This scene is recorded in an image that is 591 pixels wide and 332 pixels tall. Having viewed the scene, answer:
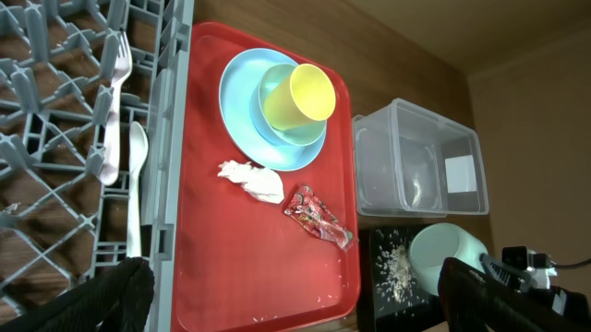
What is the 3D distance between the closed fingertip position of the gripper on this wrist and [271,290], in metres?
0.33

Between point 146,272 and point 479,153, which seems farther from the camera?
point 479,153

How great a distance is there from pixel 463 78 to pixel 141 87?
91.9cm

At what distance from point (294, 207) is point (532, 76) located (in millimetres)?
791

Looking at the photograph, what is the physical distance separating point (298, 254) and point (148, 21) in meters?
0.36

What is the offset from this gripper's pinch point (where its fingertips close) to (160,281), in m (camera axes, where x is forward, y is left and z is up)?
(0.137, 0.105, -0.056)

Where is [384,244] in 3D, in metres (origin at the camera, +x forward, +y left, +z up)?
(0.545, -0.162, -0.142)

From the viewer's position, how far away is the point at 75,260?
278 mm

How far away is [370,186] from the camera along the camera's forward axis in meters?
0.52

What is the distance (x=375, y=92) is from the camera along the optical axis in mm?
623

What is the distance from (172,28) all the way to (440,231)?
48.1 centimetres

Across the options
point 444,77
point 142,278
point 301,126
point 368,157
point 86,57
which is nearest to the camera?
point 142,278

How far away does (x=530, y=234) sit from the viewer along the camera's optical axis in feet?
2.54

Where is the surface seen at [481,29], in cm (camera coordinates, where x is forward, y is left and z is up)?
(72.1, -45.2, 33.4)

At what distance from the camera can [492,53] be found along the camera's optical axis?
819mm

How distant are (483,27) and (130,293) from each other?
34.67 inches

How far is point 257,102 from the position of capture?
0.39m

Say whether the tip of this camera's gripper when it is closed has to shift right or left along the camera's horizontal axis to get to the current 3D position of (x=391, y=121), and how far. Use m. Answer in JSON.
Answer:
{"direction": "right", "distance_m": 0.150}

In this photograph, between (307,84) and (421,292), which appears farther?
(421,292)

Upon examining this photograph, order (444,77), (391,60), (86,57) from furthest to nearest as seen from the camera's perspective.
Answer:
(444,77)
(391,60)
(86,57)

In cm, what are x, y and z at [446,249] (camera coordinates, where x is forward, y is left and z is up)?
(47.0, -23.8, -13.0)

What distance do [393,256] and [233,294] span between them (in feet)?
1.05

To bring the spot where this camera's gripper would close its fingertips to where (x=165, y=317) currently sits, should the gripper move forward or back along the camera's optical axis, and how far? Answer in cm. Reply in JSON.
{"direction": "forward", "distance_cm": 13.4}

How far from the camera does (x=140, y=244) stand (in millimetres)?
292

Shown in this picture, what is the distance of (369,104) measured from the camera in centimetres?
60.5

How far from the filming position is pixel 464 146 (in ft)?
2.14

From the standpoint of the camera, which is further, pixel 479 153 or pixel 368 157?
pixel 479 153
